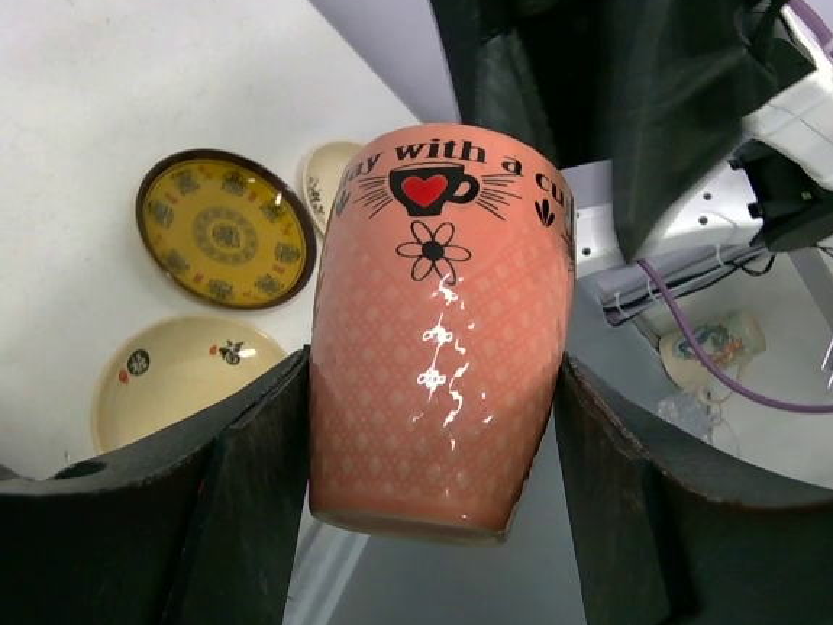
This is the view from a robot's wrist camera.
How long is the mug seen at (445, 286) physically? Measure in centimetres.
9.1 centimeters.

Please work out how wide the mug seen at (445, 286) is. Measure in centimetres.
5.7 centimeters.

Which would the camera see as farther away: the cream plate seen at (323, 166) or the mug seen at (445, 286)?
The cream plate.

